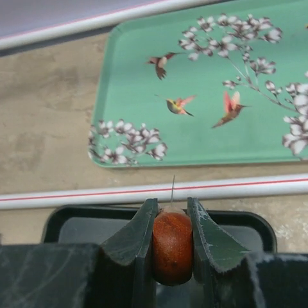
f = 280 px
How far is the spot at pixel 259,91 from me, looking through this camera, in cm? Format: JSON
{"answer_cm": 42}
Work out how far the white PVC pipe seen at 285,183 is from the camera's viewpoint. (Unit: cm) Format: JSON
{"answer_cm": 34}
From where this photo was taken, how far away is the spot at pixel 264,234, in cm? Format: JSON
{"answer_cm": 34}
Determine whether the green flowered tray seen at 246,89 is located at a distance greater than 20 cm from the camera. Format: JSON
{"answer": true}
